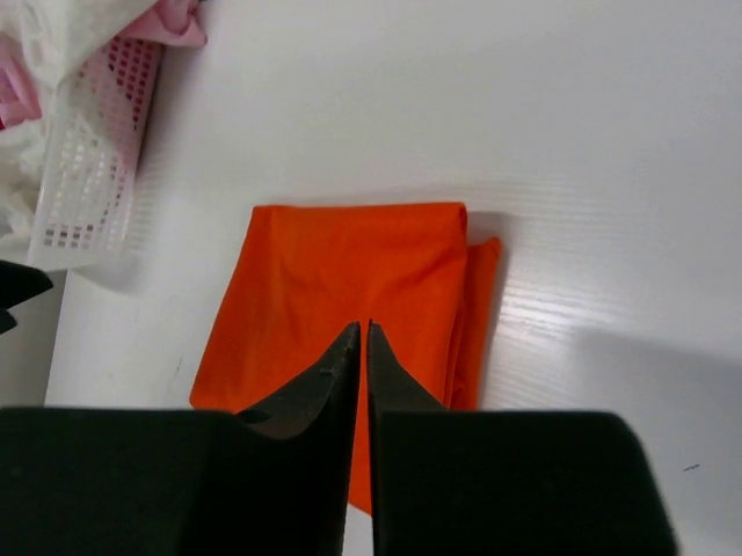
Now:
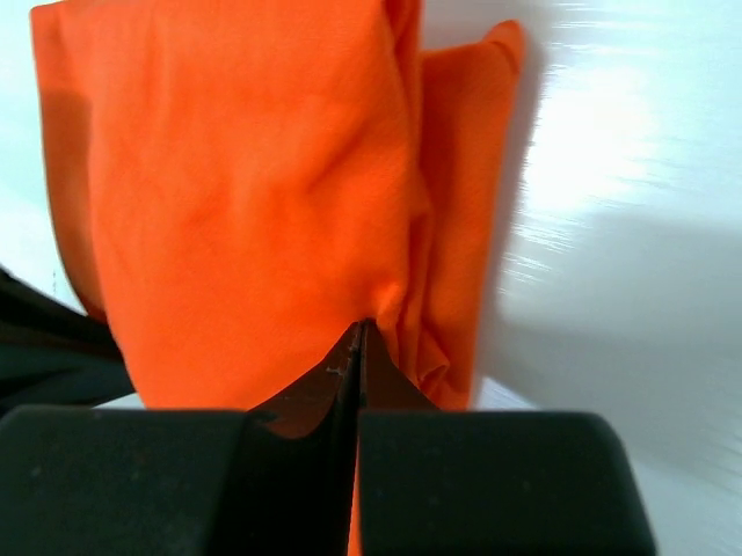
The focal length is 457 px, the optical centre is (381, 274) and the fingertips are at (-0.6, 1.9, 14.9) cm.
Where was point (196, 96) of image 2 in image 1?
[357, 248]
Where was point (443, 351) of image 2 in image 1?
[463, 382]
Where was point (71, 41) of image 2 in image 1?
[275, 222]
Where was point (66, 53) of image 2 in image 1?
[270, 228]
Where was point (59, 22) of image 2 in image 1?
[270, 214]
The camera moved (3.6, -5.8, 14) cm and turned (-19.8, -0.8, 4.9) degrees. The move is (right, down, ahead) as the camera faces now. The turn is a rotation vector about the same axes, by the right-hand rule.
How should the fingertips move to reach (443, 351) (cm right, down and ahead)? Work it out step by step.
Same point in image 1: (463, 382)
Lens distortion: small
Corrected for the turn = (463, 382) rotated by (19.8, 0.8, -4.9) degrees = (470, 215)
Parallax in y = 215 - 351 = -136 px
Pixels from centre = 215 - 274 = -59 px
Depth = (focal length * move down - pixels from centre * move ahead) / parallax = (457 * (-5.8) - (-59) * 14) / (-136) = (-2650.6 - (-826)) / (-136) = -1824.6 / (-136) = 13.4 cm
Right of the camera = (x - centre x) * depth / focal length = (443 - 381) * 13.4 / 457 = 1.8 cm
Down from the camera = (y - centre y) * depth / focal length = (351 - 274) * 13.4 / 457 = 2.3 cm
Offset = (right, down, depth) - fingertips = (1.8, 2.3, 13.4) - (-0.6, 1.9, 14.9) = (2.4, 0.4, -1.5) cm
Would the fingertips close on that exact spot? maybe
